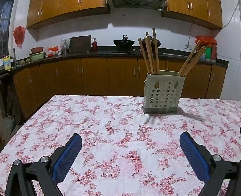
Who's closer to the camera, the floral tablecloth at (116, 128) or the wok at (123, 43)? The floral tablecloth
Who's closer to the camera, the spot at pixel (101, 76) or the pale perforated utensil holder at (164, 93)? The pale perforated utensil holder at (164, 93)
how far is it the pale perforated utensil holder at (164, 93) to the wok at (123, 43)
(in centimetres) 138.9 cm
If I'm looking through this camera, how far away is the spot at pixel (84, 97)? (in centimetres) 53.8 cm
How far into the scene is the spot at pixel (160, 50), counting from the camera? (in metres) 1.907 m
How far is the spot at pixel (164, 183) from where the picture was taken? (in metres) 0.173 m
